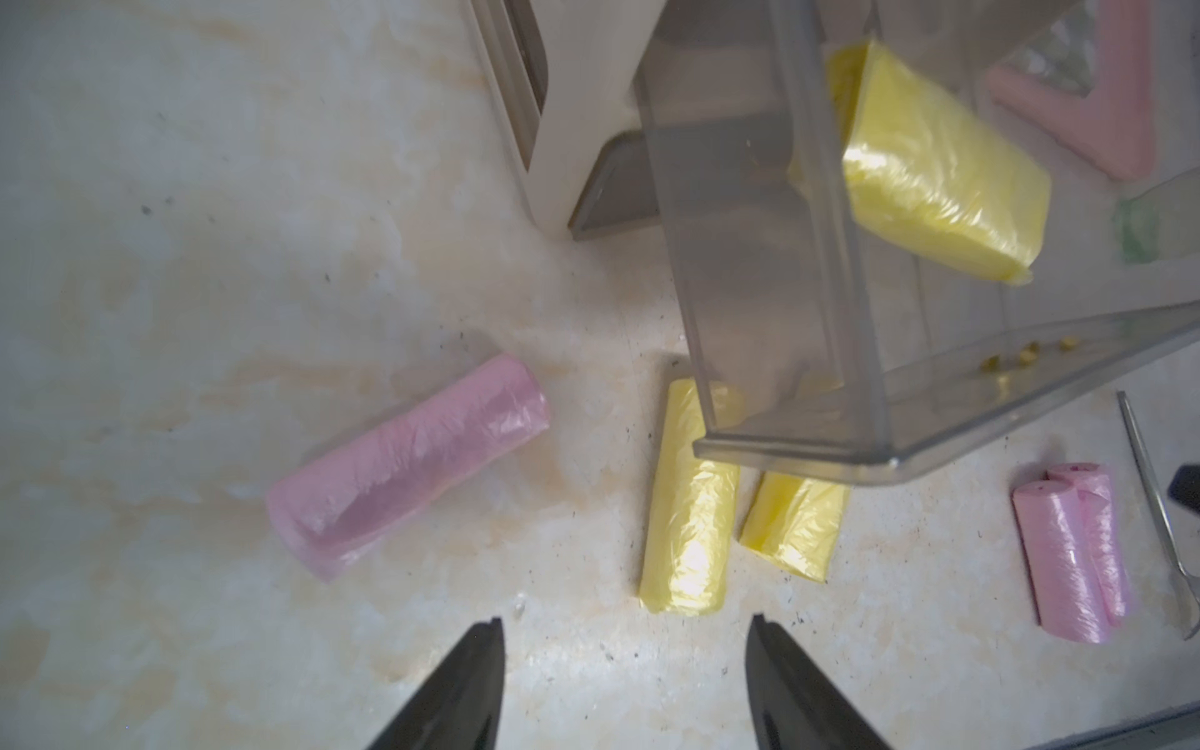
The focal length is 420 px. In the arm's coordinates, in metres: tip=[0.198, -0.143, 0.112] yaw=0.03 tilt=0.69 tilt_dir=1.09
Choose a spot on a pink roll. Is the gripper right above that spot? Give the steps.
Pink roll: pixel (344, 501)
Where the gripper would land: (532, 543)
Offset right in the image ≈ -0.069 m
Offset up in the image ≈ 0.023 m
Image right, in the arm's axes = (cos(yaw), sin(yaw)) = (cos(0.03), sin(0.03)) = (1.000, 0.030)
Image up, in the arm's axes = (-sin(yaw), cos(yaw)) = (-0.030, 1.000)
Move = offset right × image right + offset up × image up = -0.069 × (1.000, 0.030) + 0.023 × (-0.030, 1.000) = (-0.070, 0.021) m
Target = tip + move = (0.198, -0.143) + (-0.070, 0.021) = (0.128, -0.122) m
Length of the move = √((-0.070)² + 0.021²) = 0.073 m
Lined up (within 0.02 m)? 0.073 ≥ 0.02, so no
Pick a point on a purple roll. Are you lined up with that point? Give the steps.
Purple roll: pixel (1085, 477)
Where the gripper would land: (532, 543)
Offset right in the image ≈ 0.386 m
Offset up in the image ≈ 0.020 m
Image right, in the arm's axes = (cos(yaw), sin(yaw)) = (cos(0.03), sin(0.03)) = (1.000, 0.030)
Image up, in the arm's axes = (-sin(yaw), cos(yaw)) = (-0.030, 1.000)
Move = offset right × image right + offset up × image up = 0.386 × (1.000, 0.030) + 0.020 × (-0.030, 1.000) = (0.385, 0.032) m
Target = tip + move = (0.198, -0.143) + (0.385, 0.032) = (0.583, -0.111) m
Length of the move = √(0.385² + 0.032²) = 0.386 m
Lined up (within 0.02 m)? 0.386 ≥ 0.02, so no
